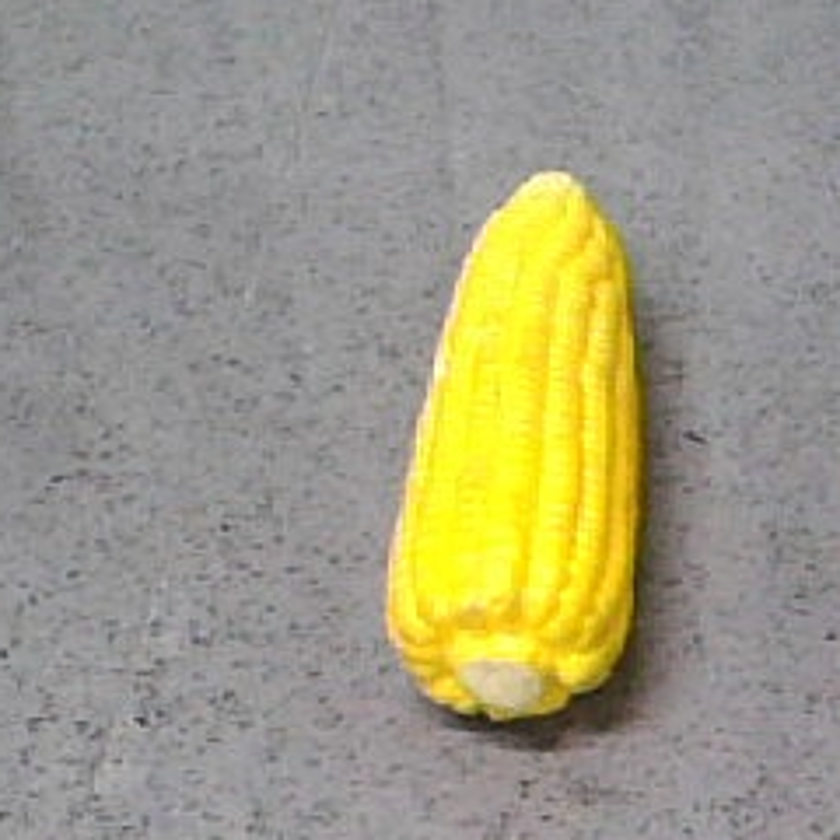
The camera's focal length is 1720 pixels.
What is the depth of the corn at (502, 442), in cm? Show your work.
Actual size ≈ 4.9 cm
Opposite edges: (417, 436), (637, 453)
Size in pixels = √((637 − 417)² + (453 − 436)²) = 221 px
Depth = focal length × actual size ÷ size in pixels = 1720 × 4.9 ÷ 221 = 38.1 cm
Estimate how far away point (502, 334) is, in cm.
39.4
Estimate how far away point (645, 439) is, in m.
0.44
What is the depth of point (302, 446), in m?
0.43
